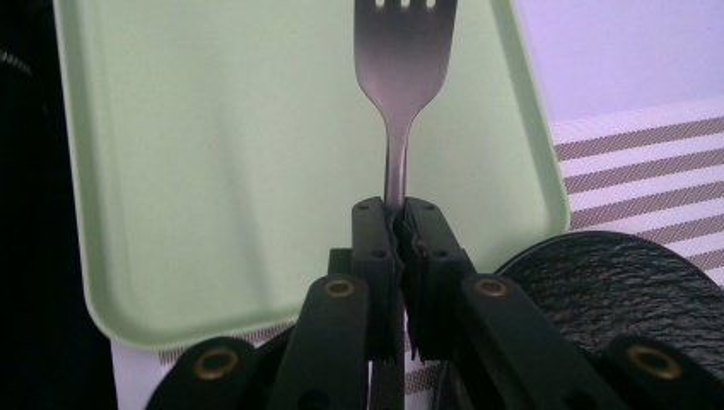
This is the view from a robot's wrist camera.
How far does the camera sit from the pale green tray at x=212, y=154 (millimetres)? No need to be exact. Just the number.
Answer:
209
How far is the dark metal fork at x=402, y=81 from the round black plate at x=617, y=282 (millimetres)? No need to be exact. Just the number.
Answer:
208
How far are the spot at x=480, y=323 and the pale green tray at x=212, y=154 from each other (millimetres)? No need to be exact. Just the number.
Answer:
187
Give me the range from the camera to the dark metal fork at x=402, y=81. Use millimetres. No need to be exact. Just the number.
Answer:
89
Which is at a greater distance from the camera, the spot at x=347, y=335 or the spot at x=644, y=228?
Answer:
spot at x=644, y=228
How far away from the viewer does the spot at x=494, y=269 sit (millimetres)? No need to be exact. Just the number.
Answer:
223
How much distance separates the camera from the round black plate at x=617, y=282 (millimetres)? No need to be exact. Just the number.
Answer:
220
Distance of the spot at x=480, y=323 from the lens (millimetres)? No need to be exact. Just the number.
Answer:
62
